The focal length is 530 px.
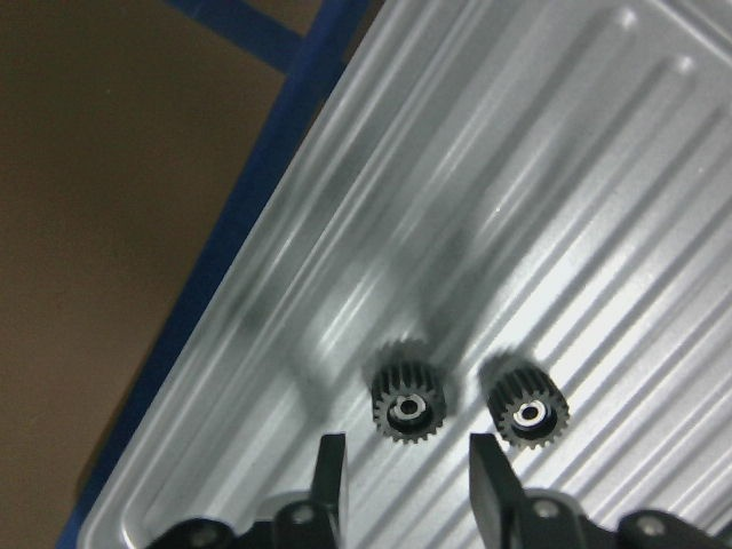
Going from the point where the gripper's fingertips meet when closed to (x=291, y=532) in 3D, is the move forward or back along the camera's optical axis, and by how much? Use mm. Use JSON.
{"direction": "back", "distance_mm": 53}

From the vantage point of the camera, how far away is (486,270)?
150mm

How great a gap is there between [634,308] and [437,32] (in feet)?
0.310

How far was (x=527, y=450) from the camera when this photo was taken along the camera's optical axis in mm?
169

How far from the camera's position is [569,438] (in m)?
0.168

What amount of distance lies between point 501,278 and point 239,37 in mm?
94

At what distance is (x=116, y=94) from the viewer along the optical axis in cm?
13.6

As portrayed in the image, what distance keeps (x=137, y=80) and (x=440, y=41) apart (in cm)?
7.7

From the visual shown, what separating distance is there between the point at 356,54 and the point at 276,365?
9.0cm

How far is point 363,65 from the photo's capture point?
131 mm

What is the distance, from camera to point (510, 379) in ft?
0.517

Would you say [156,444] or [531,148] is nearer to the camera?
[531,148]

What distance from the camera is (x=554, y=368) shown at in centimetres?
16.0

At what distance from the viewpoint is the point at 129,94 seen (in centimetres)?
13.6

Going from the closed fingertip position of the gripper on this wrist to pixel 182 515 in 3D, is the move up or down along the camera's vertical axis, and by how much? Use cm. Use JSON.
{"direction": "down", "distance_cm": 2.3}

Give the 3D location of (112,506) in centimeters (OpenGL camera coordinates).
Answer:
(-8.3, -7.5, -17.2)

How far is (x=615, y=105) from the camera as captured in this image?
13.6 centimetres

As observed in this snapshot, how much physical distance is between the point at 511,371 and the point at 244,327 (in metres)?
0.081

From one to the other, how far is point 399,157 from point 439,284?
0.037 metres

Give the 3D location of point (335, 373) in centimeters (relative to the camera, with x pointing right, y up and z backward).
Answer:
(-1.0, -3.0, -16.0)

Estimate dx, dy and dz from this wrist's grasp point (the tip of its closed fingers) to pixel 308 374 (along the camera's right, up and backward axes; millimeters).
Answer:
(-30, 27, 0)

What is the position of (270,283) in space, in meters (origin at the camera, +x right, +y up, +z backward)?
(-0.028, -0.002, -0.151)

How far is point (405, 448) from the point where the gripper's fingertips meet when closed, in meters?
0.009

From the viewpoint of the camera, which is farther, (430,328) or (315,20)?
(430,328)
